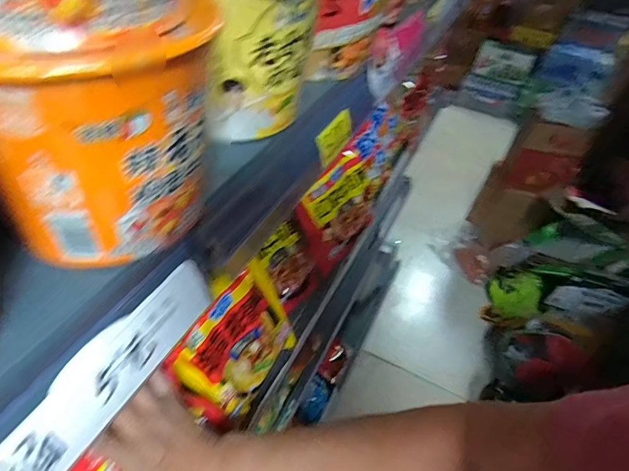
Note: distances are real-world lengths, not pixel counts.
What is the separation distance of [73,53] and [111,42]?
1.3cm

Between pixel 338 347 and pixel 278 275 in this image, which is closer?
pixel 278 275

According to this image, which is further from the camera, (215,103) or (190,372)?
(190,372)

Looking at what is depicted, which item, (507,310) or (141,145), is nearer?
(141,145)

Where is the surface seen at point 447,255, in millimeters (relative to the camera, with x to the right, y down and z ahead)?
(659, 100, 2203)

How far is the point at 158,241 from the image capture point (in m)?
0.210

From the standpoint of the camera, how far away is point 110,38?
0.141 meters

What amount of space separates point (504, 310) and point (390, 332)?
54.5cm

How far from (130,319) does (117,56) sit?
116 mm

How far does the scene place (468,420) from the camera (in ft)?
1.080

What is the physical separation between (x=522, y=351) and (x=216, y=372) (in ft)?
4.817

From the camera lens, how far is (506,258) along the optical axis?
2.002 meters

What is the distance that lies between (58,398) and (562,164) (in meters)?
2.137

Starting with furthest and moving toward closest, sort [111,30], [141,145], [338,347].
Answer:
[338,347] → [141,145] → [111,30]

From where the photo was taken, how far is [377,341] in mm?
1712

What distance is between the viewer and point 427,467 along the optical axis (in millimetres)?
330

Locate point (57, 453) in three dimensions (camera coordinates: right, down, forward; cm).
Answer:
(-10.6, 9.0, 16.6)

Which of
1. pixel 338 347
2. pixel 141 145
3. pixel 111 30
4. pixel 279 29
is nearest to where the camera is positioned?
pixel 111 30

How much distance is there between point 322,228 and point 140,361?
0.478 m

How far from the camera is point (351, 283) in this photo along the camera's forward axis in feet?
4.889

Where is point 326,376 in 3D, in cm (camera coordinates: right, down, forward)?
(3.4, 44.0, 133.3)

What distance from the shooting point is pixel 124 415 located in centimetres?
33.9

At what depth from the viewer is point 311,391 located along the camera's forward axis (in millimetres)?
1290
